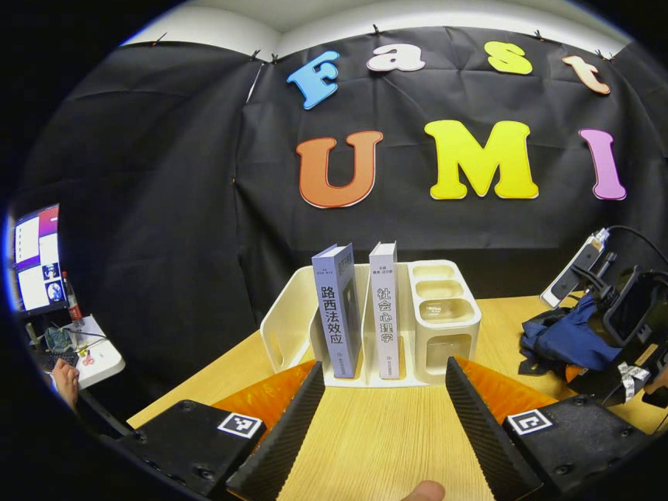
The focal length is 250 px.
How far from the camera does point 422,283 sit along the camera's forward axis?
1.383 ft

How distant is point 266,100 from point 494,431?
1158 mm

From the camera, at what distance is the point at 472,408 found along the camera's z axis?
76 millimetres

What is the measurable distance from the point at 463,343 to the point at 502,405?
27.1 centimetres

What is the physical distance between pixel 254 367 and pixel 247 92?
116.2cm

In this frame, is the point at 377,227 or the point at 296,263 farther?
the point at 296,263

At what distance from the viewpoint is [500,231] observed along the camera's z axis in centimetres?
59.2

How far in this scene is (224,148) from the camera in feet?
2.674

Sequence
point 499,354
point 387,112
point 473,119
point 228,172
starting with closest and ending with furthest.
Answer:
point 499,354, point 473,119, point 387,112, point 228,172

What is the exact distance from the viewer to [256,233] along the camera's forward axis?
0.880 meters

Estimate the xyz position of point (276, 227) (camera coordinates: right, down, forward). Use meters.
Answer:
(-0.204, -0.092, 0.840)

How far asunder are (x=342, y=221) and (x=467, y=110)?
0.588 metres

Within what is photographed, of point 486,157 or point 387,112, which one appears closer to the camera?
point 486,157

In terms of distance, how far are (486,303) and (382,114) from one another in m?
0.770

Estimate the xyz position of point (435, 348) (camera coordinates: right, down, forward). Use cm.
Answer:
(14.4, 16.6, 31.3)

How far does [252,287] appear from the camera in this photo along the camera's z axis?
35.84 inches

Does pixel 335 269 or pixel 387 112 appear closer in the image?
pixel 335 269

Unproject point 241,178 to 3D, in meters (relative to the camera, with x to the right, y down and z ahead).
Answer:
(-0.361, -0.308, 0.857)

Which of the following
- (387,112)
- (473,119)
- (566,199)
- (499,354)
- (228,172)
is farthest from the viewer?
(228,172)

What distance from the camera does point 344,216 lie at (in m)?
0.772

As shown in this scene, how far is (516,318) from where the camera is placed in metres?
0.477

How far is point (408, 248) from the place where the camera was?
2.309ft

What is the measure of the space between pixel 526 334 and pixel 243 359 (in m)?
0.614
